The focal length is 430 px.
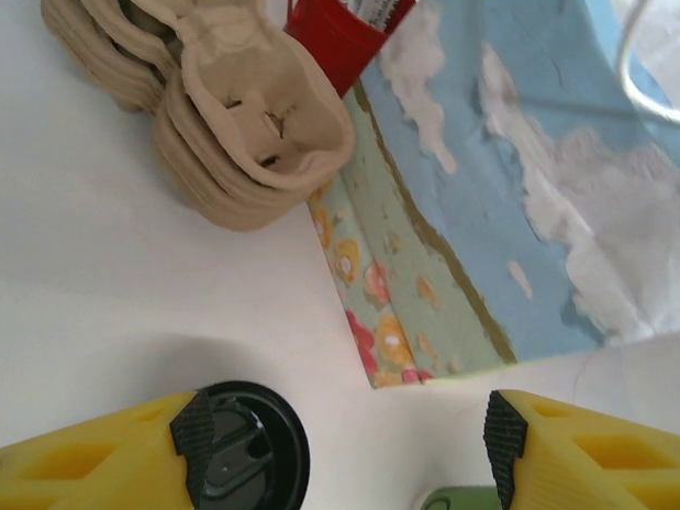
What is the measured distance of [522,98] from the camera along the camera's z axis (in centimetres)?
19.0

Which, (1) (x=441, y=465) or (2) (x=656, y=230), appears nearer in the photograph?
(2) (x=656, y=230)

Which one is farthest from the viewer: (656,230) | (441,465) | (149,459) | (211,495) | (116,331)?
(441,465)

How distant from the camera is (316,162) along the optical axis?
264mm

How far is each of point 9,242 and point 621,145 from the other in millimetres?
321

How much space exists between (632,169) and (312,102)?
0.200m

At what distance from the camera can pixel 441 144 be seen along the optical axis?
236mm

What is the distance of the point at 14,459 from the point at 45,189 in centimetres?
26.5

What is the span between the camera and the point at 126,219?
297mm

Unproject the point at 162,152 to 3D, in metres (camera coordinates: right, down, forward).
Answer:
(-0.113, -0.065, 0.272)

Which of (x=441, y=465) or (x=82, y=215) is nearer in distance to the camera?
(x=82, y=215)

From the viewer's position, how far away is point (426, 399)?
0.375m

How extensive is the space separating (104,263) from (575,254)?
273 mm

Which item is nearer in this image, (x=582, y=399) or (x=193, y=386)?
(x=193, y=386)

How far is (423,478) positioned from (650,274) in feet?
0.834

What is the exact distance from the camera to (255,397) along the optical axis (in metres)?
0.246

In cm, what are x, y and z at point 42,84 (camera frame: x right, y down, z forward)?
(-20.8, -11.9, 29.7)

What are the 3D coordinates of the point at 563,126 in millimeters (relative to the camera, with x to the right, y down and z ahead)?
(93, -53, 178)

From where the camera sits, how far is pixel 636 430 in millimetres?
70

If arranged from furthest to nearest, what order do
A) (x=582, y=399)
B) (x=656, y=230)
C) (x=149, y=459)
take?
(x=582, y=399), (x=656, y=230), (x=149, y=459)

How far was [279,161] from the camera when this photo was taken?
295 mm

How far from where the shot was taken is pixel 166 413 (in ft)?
0.260

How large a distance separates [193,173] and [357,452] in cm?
23.2
